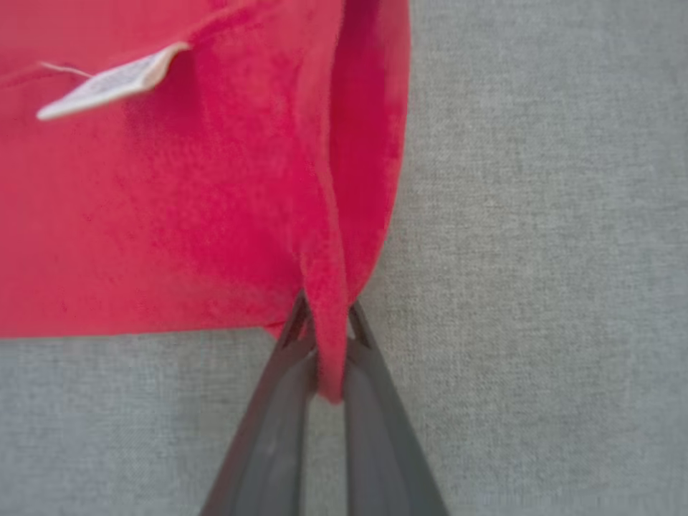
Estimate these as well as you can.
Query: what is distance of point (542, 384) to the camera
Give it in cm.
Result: 10.8 cm.
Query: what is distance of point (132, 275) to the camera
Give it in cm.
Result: 10.9 cm.
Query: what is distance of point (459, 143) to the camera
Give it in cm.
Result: 11.7 cm.
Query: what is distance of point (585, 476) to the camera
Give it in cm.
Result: 10.7 cm.
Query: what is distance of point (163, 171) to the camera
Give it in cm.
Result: 11.1 cm.
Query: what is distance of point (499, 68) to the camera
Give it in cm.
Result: 12.1 cm.
